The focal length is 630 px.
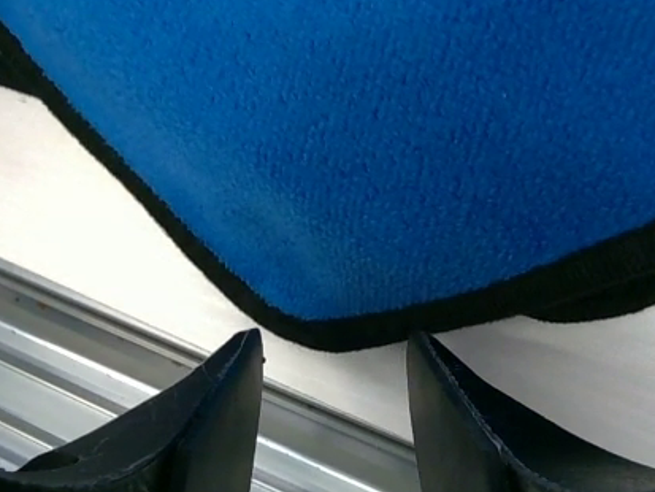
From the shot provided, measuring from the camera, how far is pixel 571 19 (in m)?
0.12

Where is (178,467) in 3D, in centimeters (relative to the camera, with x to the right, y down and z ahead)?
(-1.8, 2.7, 7.6)

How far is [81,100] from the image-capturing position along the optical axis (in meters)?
0.16

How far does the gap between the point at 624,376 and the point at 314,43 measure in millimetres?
106

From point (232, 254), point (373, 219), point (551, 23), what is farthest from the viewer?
point (232, 254)

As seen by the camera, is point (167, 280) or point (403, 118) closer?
point (403, 118)

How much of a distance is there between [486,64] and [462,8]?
1.2 cm

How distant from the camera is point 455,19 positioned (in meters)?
0.13

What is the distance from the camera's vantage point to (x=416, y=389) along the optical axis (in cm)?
14.1

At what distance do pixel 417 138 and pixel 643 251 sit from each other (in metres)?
0.05

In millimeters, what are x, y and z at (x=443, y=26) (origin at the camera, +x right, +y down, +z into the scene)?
(24, -45, 129)

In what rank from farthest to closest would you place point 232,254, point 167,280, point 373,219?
1. point 167,280
2. point 232,254
3. point 373,219

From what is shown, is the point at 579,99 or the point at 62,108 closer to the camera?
the point at 579,99

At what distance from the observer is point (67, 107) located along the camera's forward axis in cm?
16.8

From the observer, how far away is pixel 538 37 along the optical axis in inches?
4.90

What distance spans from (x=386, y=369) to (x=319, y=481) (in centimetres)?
4.8

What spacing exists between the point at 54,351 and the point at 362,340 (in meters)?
0.12

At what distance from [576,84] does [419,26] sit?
34 mm

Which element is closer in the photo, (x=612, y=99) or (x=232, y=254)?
(x=612, y=99)

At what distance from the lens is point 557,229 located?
13.4 centimetres

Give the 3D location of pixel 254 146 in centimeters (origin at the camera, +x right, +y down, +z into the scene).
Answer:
(-1.7, -2.3, 14.8)

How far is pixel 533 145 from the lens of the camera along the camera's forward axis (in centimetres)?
13.0

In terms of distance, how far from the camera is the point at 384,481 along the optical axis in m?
0.18
